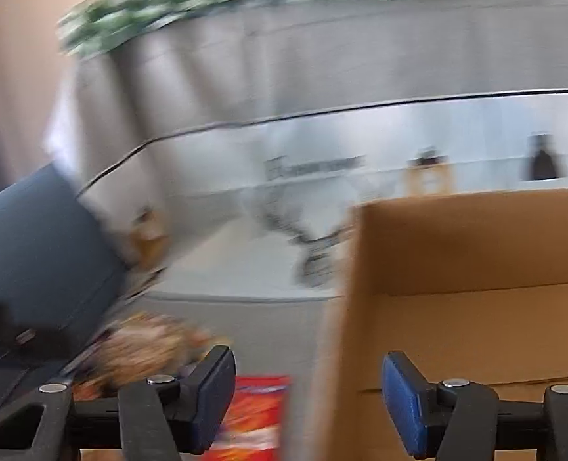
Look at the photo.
### How far back from the lens is pixel (243, 152)? In inches, please. Reply in plain English.
Around 26.8 in.

### Which is farther away in this picture, pixel (143, 391) or pixel (386, 267)? Reply in plain English.
I'd go with pixel (386, 267).

### Estimate how far from the lens pixel (37, 337) is. In inches, please. Reply in plain English.
Close to 9.4 in.

### From the camera's point of view, is pixel (523, 279) or pixel (15, 215) farther away? Reply in plain English.
Probably pixel (15, 215).

